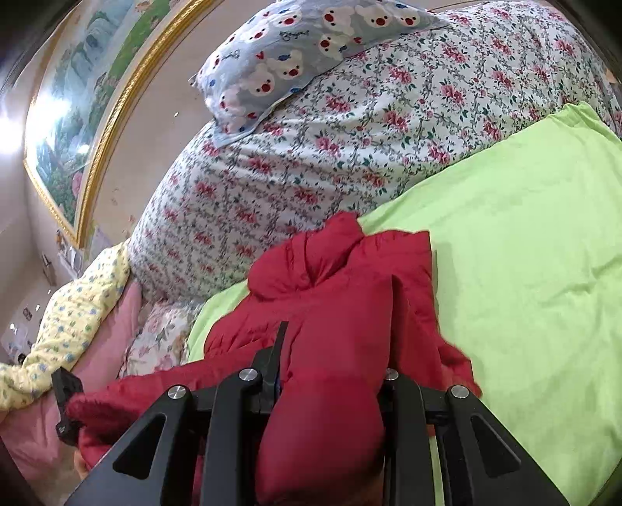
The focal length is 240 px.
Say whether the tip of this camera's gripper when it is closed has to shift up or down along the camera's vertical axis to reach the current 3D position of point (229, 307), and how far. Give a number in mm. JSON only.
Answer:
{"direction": "down", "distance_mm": 71}

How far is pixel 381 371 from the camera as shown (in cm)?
8.3

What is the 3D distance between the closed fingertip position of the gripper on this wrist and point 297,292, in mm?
295

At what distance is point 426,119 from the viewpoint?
0.369 m

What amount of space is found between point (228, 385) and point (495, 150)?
541mm

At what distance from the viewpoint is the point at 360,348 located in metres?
0.088

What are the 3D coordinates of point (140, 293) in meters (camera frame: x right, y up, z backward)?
(-0.666, -0.103, -0.729)

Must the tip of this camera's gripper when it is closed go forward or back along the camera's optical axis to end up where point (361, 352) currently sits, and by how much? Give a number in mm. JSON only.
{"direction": "back", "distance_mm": 43}

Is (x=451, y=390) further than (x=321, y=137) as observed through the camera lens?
No

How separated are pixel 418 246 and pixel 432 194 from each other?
0.164 metres

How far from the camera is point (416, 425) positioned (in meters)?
0.056

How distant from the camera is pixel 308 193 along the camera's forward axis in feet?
1.599

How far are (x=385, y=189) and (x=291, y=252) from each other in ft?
0.766

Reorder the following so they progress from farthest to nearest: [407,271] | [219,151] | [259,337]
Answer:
[219,151]
[259,337]
[407,271]

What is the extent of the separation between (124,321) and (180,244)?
1.262 feet

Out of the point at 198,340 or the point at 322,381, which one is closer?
the point at 322,381

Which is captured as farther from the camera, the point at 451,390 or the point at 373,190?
the point at 373,190

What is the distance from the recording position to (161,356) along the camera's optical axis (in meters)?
0.612

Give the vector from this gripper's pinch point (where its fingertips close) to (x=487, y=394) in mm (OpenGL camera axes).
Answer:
(166, -87, -34)

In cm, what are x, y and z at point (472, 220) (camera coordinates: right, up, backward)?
(24.0, 6.9, -30.4)

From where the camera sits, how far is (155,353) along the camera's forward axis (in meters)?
0.611

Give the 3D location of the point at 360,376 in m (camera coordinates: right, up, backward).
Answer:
(0.016, -0.038, -0.077)

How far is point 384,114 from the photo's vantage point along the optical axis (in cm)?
38.3

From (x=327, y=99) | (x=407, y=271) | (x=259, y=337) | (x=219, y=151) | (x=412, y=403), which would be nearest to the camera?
(x=412, y=403)

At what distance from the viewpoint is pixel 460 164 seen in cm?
37.9

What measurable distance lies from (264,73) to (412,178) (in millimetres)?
372

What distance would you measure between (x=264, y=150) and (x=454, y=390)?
1.588 feet
